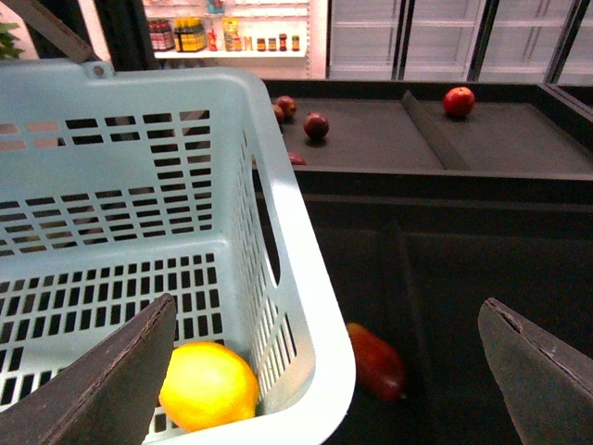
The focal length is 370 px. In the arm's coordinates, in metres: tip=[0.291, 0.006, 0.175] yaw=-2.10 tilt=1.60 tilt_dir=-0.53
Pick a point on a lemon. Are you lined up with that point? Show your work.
Lemon: pixel (208, 385)
Where the gripper would land if lowered vertically: (322, 443)
Error right in the image ≈ -0.076 m
Error up in the image ≈ 0.103 m
Image right, in the arm's axes = (cos(yaw), sin(yaw)) = (cos(-2.10), sin(-2.10)) = (-0.505, -0.863)
Image up, in the arm's axes = (-sin(yaw), cos(yaw)) = (0.863, -0.505)
Move = error right * image right + error up * image up = -0.076 * (-0.505, -0.863) + 0.103 * (0.863, -0.505) = (0.127, 0.014) m
Goal = tip + move = (0.291, 0.006) + (0.127, 0.014) = (0.418, 0.020) m
Length of the move = sqrt(0.127^2 + 0.014^2) = 0.128 m
Lined up (within 0.02 m)? 0.128 >= 0.02, so no
